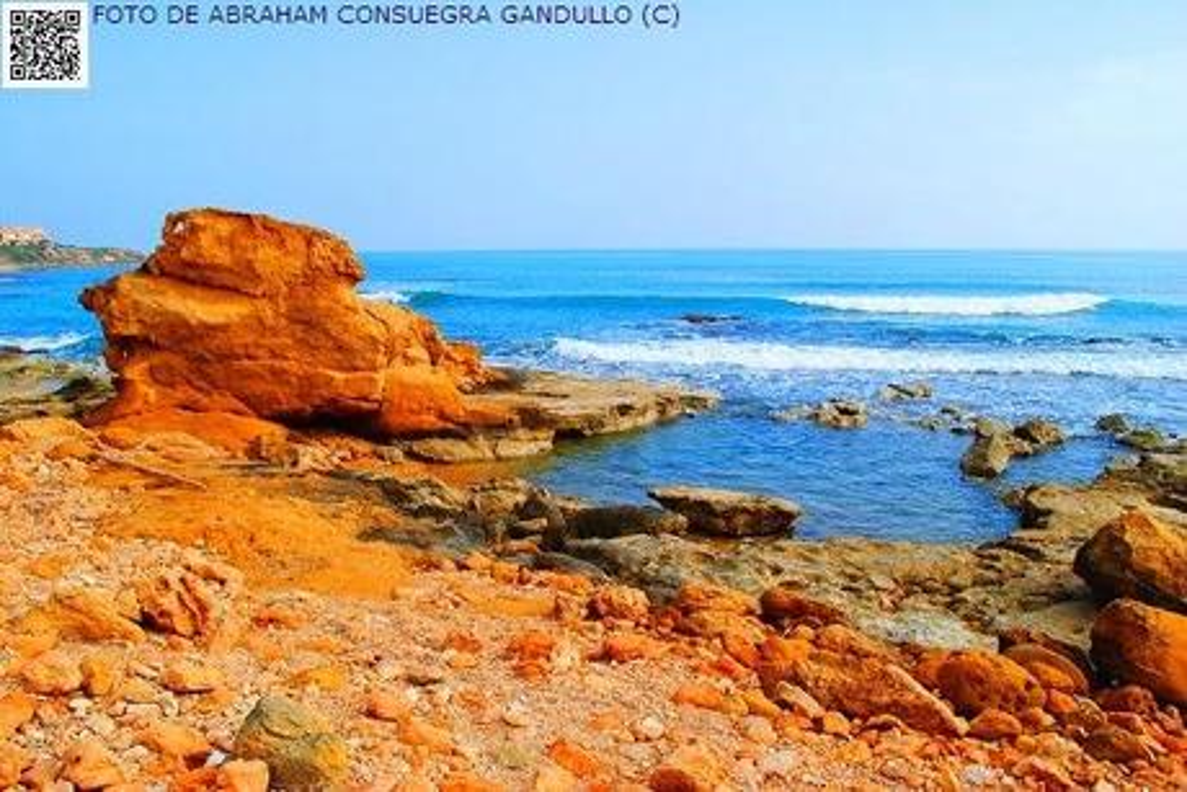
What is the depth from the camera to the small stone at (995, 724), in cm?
770.3
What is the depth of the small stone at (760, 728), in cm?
731.6
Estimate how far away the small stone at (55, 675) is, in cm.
626.2
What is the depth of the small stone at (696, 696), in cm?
775.4
